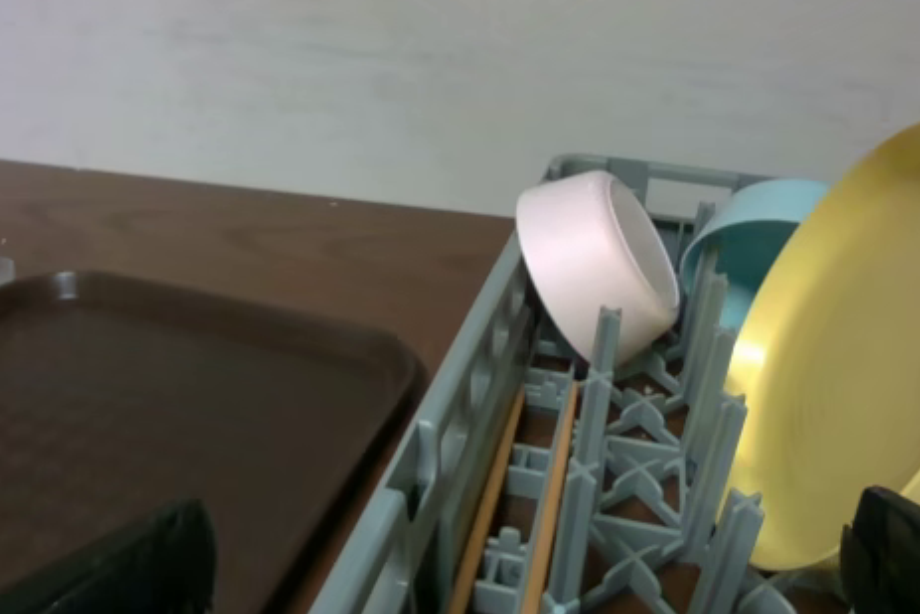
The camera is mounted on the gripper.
<question>The white bowl located at [597, 263], left or right of the fingertips, and how much, in cm?</question>
<answer>4.0 cm right, roughly.</answer>
<question>how much further does the gripper need to advance to be level with the white bowl located at [597, 263]
I need it in cm.</question>
<answer>The white bowl located at [597, 263]: 25.2 cm.</answer>
